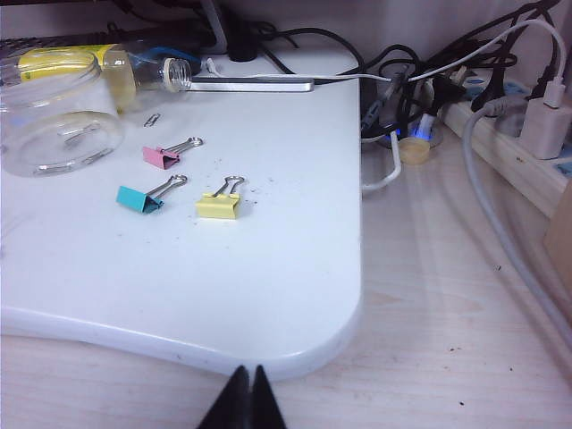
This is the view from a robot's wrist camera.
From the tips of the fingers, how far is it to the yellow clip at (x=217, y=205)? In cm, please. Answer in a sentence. The separation between the fingertips and the yellow clip at (x=217, y=205) measures 17.2 cm.
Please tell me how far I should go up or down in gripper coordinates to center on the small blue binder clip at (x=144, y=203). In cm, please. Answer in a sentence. The up/down move of the end effector in its own frame that lines it up with the small blue binder clip at (x=144, y=203) is 5.0 cm down.
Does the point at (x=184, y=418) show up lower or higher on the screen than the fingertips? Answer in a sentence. The point at (x=184, y=418) is lower in the image.
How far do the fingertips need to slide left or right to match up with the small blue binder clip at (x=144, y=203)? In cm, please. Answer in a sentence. To be in line with the small blue binder clip at (x=144, y=203), the fingertips should slide 8.9 cm to the left.
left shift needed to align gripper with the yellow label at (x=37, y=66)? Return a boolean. true
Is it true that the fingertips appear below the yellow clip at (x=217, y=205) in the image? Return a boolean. True.
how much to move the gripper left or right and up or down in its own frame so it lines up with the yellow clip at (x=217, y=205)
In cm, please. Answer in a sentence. To line the gripper up with the yellow clip at (x=217, y=205) in its own frame, it should move 4.1 cm to the left and 4.9 cm down.
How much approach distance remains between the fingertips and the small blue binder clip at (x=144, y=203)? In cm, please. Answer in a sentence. The remaining forward travel before the fingers are even with the small blue binder clip at (x=144, y=203) is 16.3 cm.
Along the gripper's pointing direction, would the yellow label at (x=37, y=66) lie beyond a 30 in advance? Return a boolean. false
